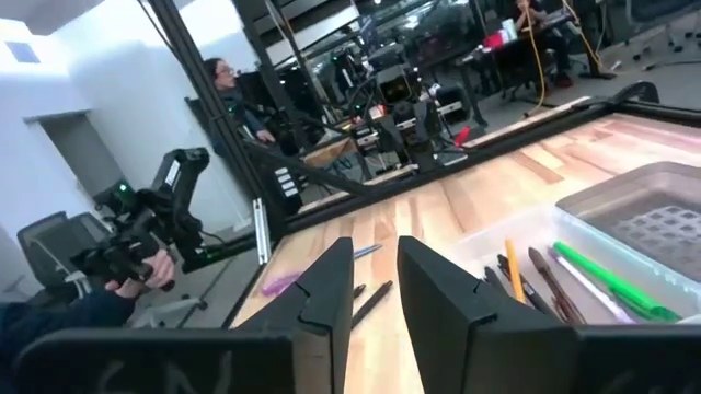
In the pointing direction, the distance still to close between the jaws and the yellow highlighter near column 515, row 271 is 211mm.
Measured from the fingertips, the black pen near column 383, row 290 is 352mm away.
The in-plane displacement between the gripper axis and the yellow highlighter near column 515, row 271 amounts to 156mm right and 140mm down.
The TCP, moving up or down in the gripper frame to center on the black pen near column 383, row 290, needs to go 211mm down.
